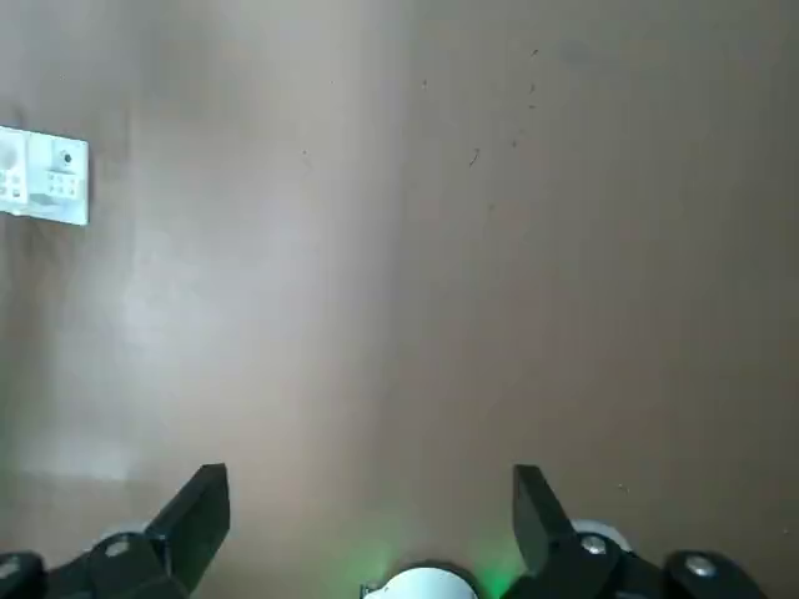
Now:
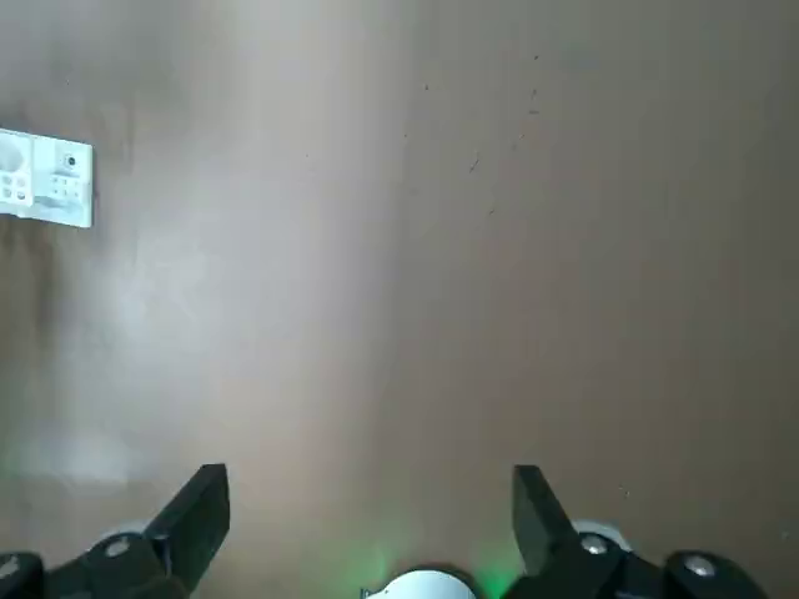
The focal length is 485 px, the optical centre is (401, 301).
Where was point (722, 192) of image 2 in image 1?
[722, 189]
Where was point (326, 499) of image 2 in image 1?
[325, 498]
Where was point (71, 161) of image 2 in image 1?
[67, 158]
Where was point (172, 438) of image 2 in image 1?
[171, 437]
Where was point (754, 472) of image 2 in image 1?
[754, 469]
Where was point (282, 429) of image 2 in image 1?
[281, 428]
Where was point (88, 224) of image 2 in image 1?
[84, 221]
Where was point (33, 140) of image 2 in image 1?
[27, 137]
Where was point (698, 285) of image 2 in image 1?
[698, 282]
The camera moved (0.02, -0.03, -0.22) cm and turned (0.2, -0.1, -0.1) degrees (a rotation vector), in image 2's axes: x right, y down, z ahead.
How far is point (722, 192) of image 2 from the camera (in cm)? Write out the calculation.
Same point in image 1: (722, 189)
Lens distortion: small
With the camera's turn undone = (722, 189) rotated by (-0.2, 0.1, 0.1) degrees = (723, 191)
Shift in x = 723 − 722 = 1 px, too small to triangulate
Depth by eye ≈ 53.7 cm
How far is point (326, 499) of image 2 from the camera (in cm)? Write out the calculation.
Same point in image 1: (325, 498)
Lens distortion: small
With the camera's turn undone = (325, 498) rotated by (-0.2, 0.1, 0.1) degrees = (325, 500)
Shift in x = 325 − 326 = -1 px, too small to triangulate
Depth by eye ≈ 65.6 cm
